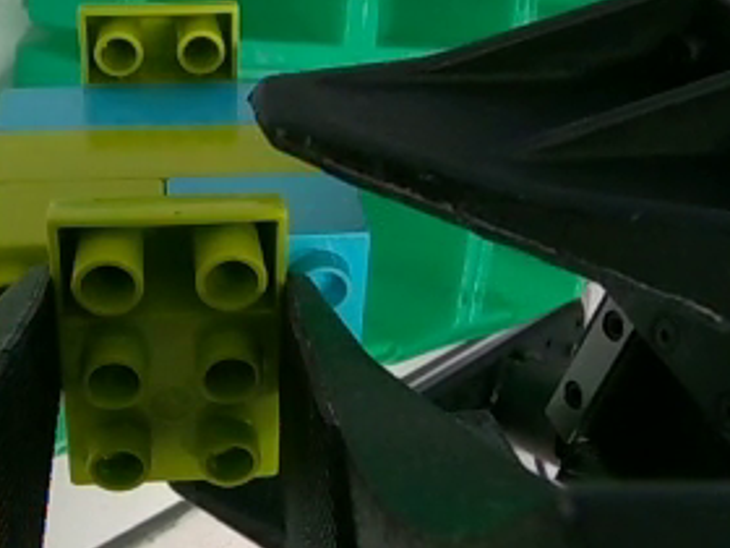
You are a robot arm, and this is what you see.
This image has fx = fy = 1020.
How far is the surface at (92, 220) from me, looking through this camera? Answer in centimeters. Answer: 13.0 centimeters
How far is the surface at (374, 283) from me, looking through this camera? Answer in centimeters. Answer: 57.6 centimeters
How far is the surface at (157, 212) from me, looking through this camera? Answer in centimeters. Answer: 13.1 centimeters
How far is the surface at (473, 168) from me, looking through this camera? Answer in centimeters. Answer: 14.1 centimeters
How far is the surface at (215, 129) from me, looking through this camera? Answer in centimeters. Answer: 17.6 centimeters
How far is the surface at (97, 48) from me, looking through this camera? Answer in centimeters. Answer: 18.4 centimeters
